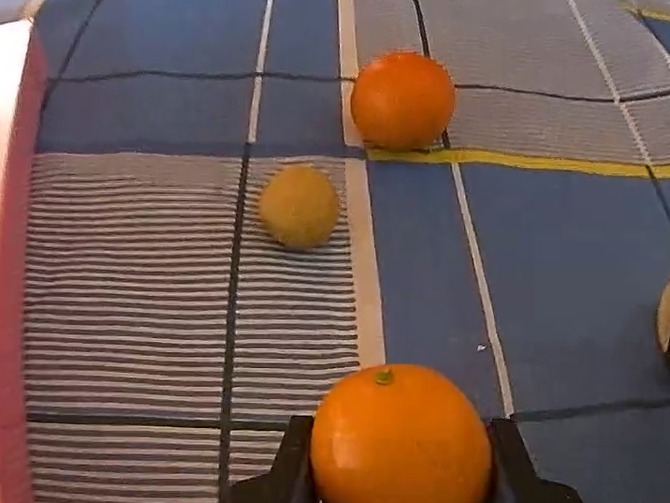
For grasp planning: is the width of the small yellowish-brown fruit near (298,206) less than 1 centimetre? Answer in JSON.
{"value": false}
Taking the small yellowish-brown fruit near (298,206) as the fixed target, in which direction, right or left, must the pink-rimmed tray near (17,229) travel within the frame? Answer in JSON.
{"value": "right"}
